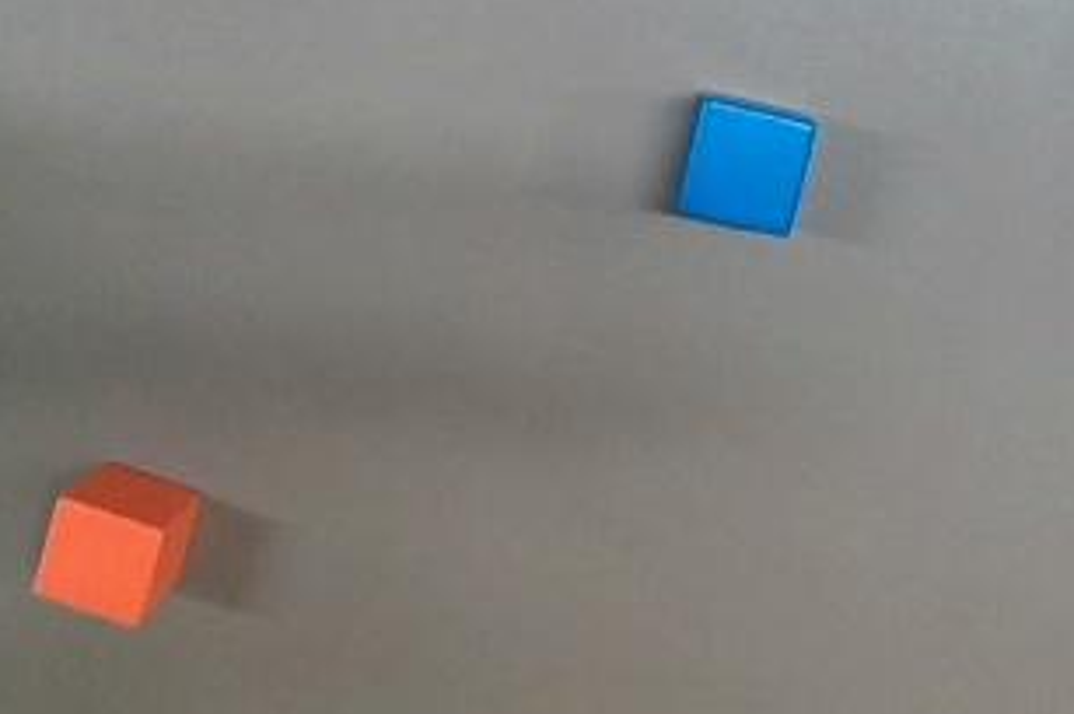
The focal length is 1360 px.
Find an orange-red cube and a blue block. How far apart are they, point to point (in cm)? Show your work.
Orange-red cube: at (117, 537), depth ≈ 60.2 cm
Blue block: at (746, 145), depth ≈ 56.6 cm
Offset in the image plane ≈ 32.8 cm
Depth offset = 60.2 - 56.6 = 3.6 cm
Straight-line distance = sqrt(offset in the image plane^2 + depth offset^2) = sqrt(32.8^2 + 3.6^2) = 33.0 cm
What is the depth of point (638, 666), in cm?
66.3
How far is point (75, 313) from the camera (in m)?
0.63
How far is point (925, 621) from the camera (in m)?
0.65
